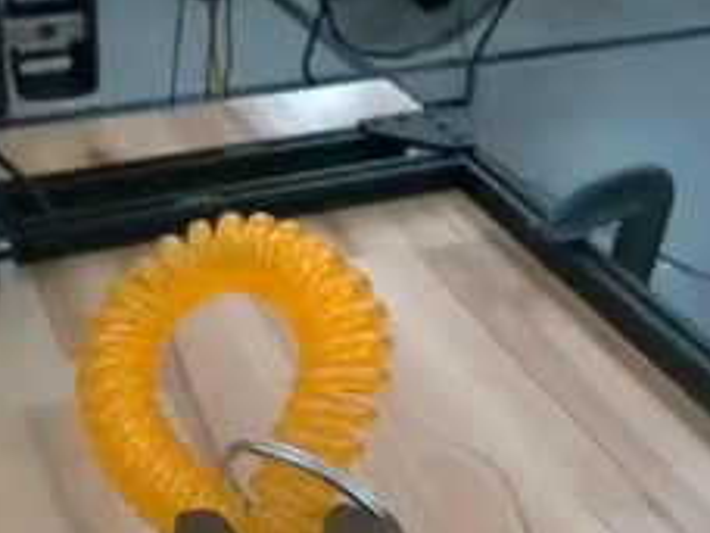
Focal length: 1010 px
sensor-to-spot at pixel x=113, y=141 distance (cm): 72.1
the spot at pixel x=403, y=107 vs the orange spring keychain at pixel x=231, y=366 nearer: orange spring keychain at pixel x=231, y=366
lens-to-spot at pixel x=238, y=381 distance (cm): 51.7
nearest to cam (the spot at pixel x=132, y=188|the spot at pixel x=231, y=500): spot at pixel x=231, y=500
